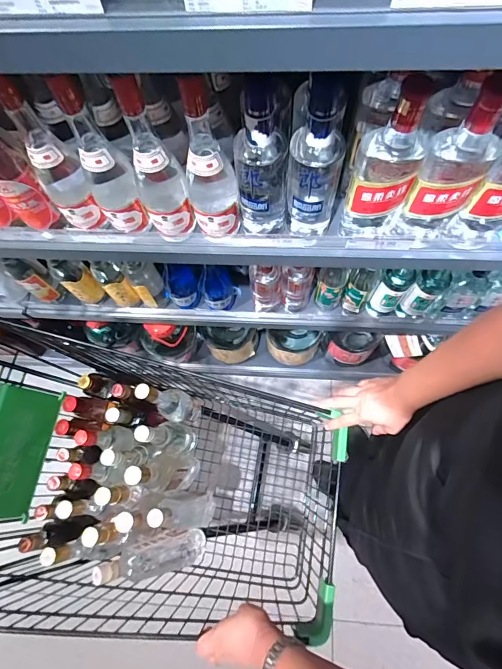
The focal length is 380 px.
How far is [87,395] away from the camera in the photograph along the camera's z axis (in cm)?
90.2

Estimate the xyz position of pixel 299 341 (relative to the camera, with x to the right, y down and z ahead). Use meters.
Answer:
(0.150, 0.020, 1.167)

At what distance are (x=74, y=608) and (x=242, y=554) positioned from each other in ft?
1.19

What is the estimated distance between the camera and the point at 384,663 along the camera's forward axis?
1122 mm

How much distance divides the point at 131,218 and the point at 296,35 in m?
0.37

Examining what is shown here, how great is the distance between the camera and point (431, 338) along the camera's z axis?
1.02 m

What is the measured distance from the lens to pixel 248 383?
1431 mm

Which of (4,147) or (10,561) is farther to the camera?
(10,561)

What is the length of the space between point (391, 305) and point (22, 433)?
850mm

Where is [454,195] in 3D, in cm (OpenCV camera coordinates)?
(26.8, -18.3, 49.9)

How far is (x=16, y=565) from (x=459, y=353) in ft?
2.95

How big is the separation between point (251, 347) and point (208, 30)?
0.98 m

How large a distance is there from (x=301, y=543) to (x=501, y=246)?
675 millimetres

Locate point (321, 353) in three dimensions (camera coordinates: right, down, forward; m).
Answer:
(0.246, 0.064, 1.321)

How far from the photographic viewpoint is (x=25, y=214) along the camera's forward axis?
1.924 ft

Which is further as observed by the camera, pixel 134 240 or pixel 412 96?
pixel 134 240

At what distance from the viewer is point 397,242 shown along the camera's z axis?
1.986ft

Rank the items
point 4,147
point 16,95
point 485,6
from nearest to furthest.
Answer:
point 485,6 → point 16,95 → point 4,147

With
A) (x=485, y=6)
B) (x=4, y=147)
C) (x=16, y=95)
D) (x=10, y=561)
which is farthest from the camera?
(x=10, y=561)

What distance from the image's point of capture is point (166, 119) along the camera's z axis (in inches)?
20.94

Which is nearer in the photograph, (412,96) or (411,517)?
(412,96)

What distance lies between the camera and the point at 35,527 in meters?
0.80

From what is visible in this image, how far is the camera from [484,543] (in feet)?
0.85
